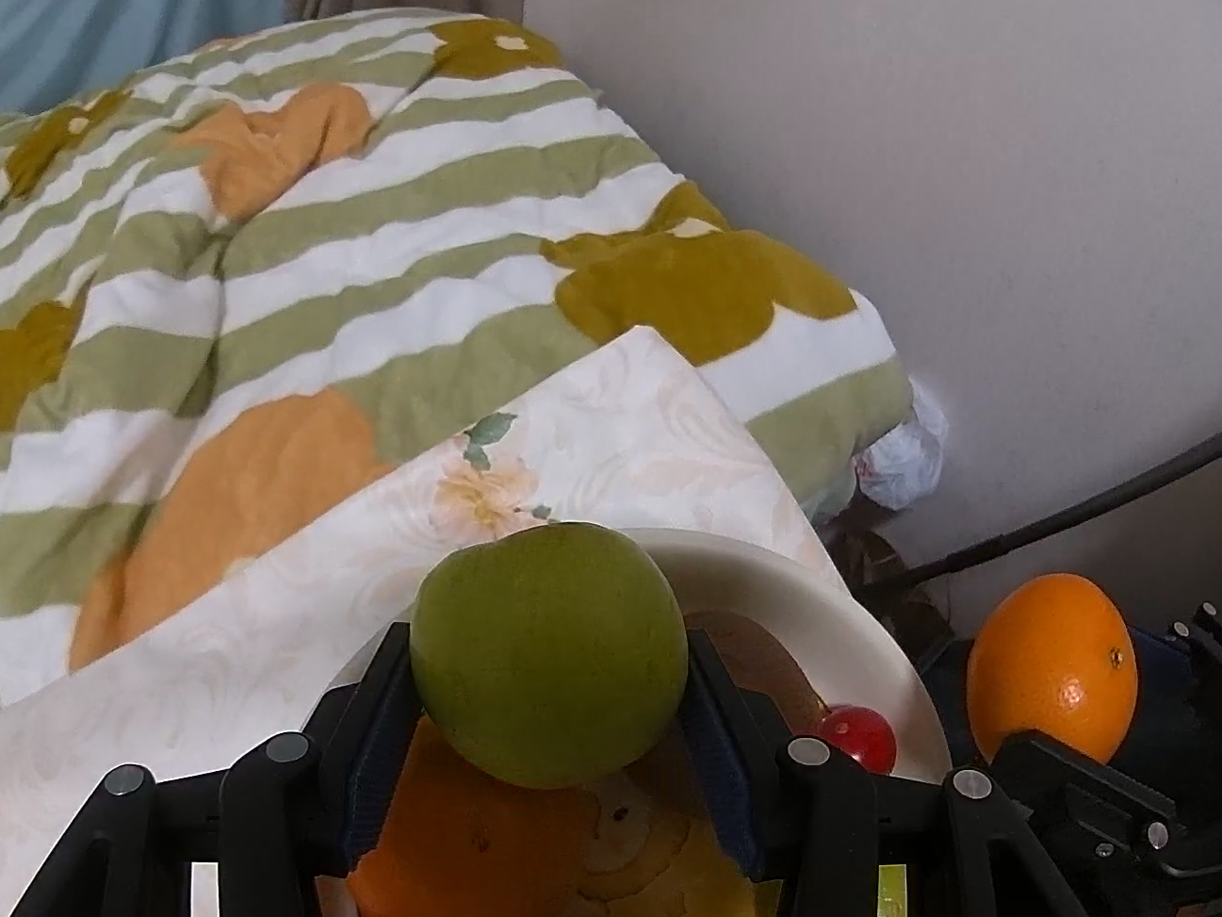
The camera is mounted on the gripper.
(1) Looking at a see-through print of this image from the printed side, is the green apple at pixel (546, 638) to the left or right of the red cherry tomato at pixel (850, 728)?
Solution: left
(2) If the true camera distance of the green apple at pixel (546, 638) were mistakenly recorded as the distance of the red cherry tomato at pixel (850, 728), would the recorded value for the red cherry tomato at pixel (850, 728) be too high or too low?
Solution: too low
(3) If this photo were flipped left-to-right, on which side would the red cherry tomato at pixel (850, 728) appear, left or right?
Solution: left
(4) To make 'the green apple at pixel (546, 638) is ___ the camera than the red cherry tomato at pixel (850, 728)' false, which would you put in the blank, farther from or closer to?
Solution: farther from
